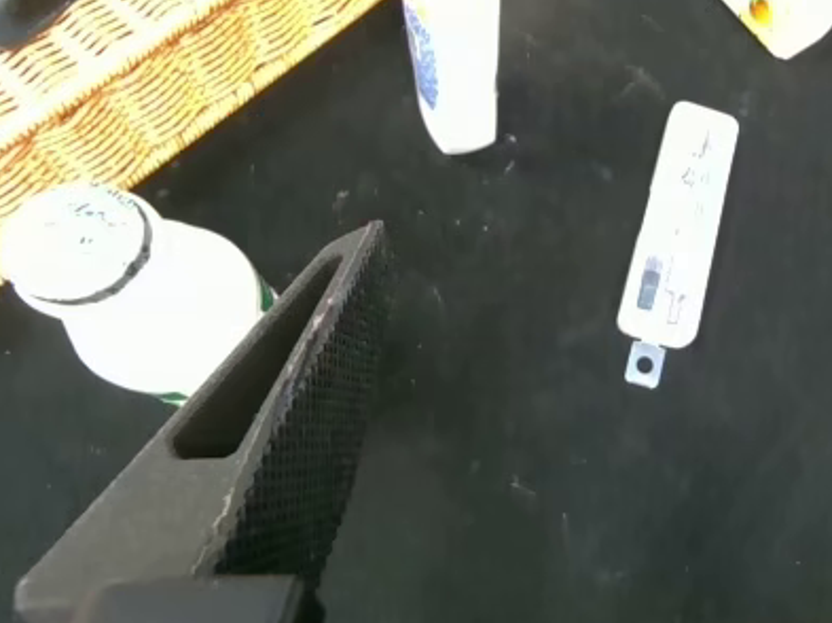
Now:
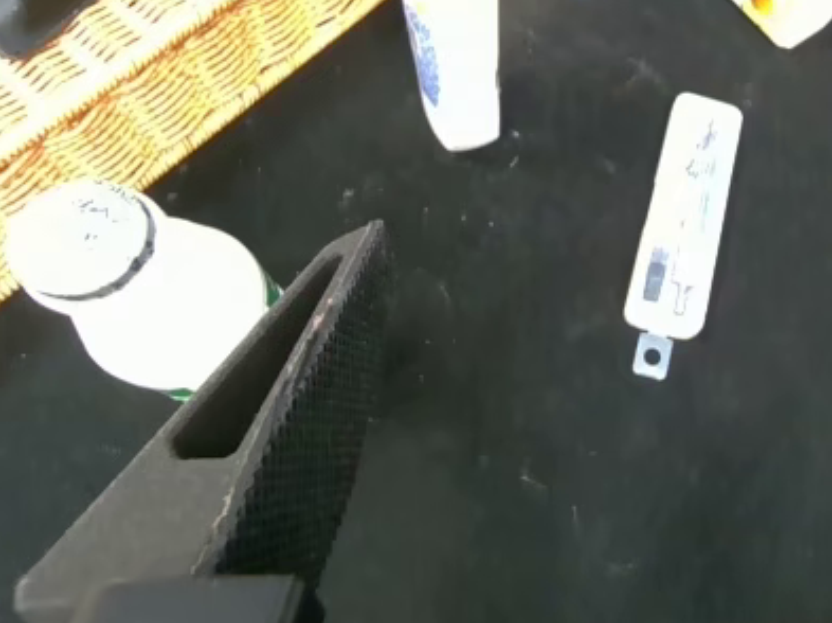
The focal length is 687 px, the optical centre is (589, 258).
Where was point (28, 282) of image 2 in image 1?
[22, 286]
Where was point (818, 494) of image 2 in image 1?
[807, 505]
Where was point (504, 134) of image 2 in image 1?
[501, 138]
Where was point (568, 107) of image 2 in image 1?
[565, 112]
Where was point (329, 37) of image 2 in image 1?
[325, 35]
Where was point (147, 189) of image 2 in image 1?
[137, 186]
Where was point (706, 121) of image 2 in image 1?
[702, 130]
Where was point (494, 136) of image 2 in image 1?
[490, 140]
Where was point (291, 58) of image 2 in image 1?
[286, 56]
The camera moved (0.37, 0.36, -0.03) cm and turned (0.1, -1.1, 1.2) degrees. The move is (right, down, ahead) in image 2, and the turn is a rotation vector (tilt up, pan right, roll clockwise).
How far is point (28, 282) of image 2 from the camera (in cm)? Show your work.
Match in image 1: (22, 286)
Lens distortion: small
Without the rotation = (22, 286) rotated by (-0.1, 1.1, -1.2) degrees = (44, 298)
Shift in x = 44 - 28 = 16 px
Pixels from centre = 44 - 589 = -545 px
Depth = (focal length × move right - pixels from centre × move ahead) / shift = (687 × 0.37 - (-545) × (-0.03)) / 16 = (254.19 - 16.35) / 16 = 237.84 / 16 = 14.9 cm
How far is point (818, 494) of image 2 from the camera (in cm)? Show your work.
Match in image 1: (807, 505)
Lens distortion: small
Without the rotation = (807, 505) rotated by (-0.1, 1.1, -1.2) degrees = (827, 503)
Shift in x = 827 - 818 = 9 px, too small to triangulate
Depth by eye ≈ 29.0 cm
